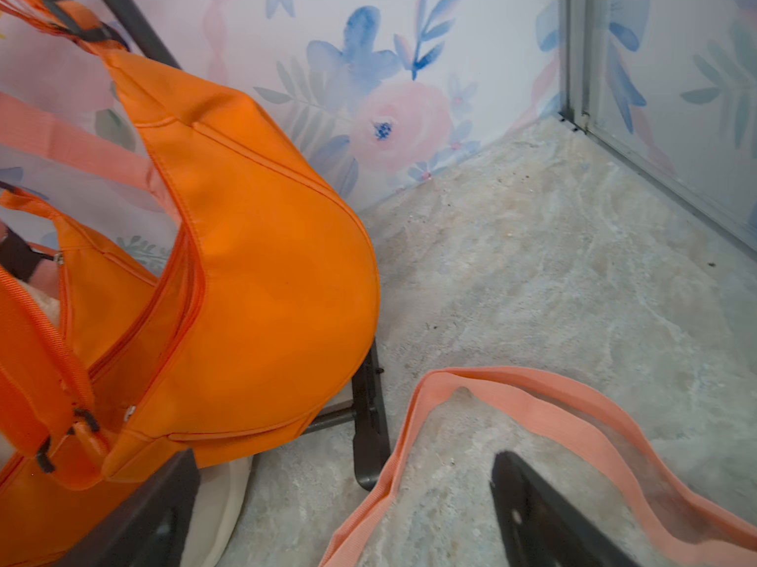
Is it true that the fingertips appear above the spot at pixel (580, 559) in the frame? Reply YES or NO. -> YES
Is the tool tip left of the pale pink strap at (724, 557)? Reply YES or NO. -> YES
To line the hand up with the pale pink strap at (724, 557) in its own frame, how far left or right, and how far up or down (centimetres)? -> 20.7cm right and 12.1cm down
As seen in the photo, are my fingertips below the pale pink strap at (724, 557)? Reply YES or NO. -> NO
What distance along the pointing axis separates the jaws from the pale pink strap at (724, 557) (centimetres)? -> 4.0cm
